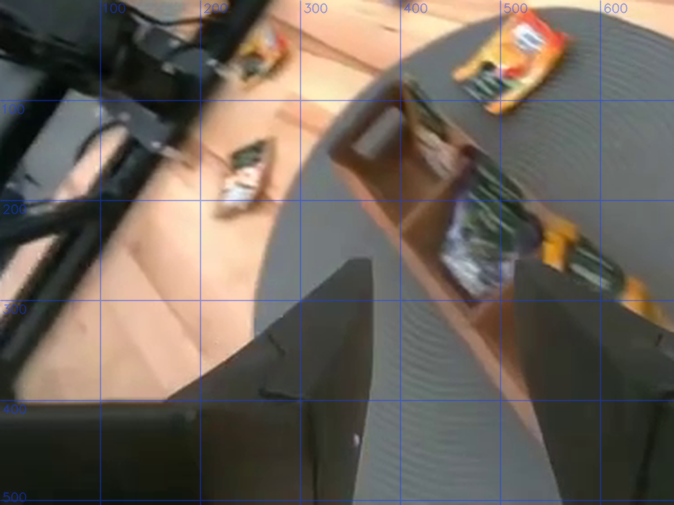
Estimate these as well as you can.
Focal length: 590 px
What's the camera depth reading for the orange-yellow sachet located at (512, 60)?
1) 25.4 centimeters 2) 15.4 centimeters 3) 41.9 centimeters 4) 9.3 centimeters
3)
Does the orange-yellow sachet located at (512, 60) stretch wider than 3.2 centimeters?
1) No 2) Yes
2)
